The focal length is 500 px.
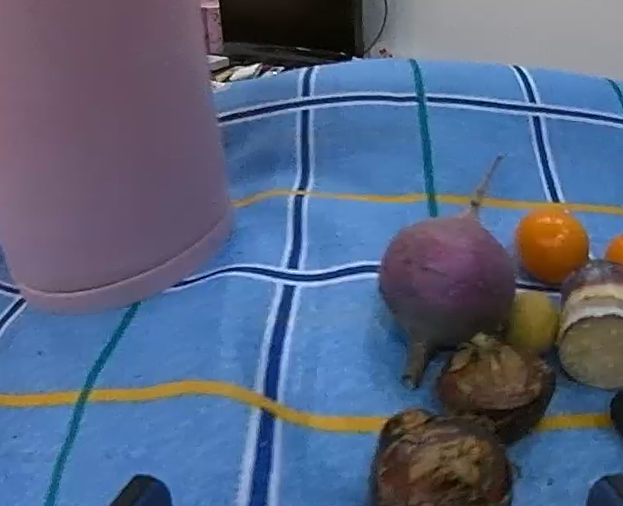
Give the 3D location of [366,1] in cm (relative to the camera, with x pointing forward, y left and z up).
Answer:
(166.5, -17.0, 93.2)

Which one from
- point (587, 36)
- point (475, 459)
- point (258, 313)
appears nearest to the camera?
point (475, 459)

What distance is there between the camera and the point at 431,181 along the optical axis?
29.6 centimetres

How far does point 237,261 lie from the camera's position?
0.250 metres

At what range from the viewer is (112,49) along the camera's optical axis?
186 millimetres

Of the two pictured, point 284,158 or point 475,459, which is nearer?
point 475,459

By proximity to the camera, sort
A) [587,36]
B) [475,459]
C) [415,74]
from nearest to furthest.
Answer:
[475,459] → [415,74] → [587,36]

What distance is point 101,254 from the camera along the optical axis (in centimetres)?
22.2

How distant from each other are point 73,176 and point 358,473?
0.169m

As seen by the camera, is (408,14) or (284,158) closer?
(284,158)

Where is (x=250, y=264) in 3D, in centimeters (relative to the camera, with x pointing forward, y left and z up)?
(24.5, 3.0, -0.5)

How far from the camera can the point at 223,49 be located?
2144mm

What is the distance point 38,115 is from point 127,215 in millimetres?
64

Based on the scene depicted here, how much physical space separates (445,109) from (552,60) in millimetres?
1259

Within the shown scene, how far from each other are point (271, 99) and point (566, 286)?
240 millimetres

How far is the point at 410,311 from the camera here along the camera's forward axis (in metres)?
0.173

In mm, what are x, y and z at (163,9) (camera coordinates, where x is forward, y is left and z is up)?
(197, 67, 109)

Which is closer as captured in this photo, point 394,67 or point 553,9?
point 394,67

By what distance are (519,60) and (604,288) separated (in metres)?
1.459

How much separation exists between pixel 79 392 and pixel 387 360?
125 mm

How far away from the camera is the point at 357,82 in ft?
1.100

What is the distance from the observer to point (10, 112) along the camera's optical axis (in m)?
0.182

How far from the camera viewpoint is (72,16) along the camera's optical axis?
170 millimetres
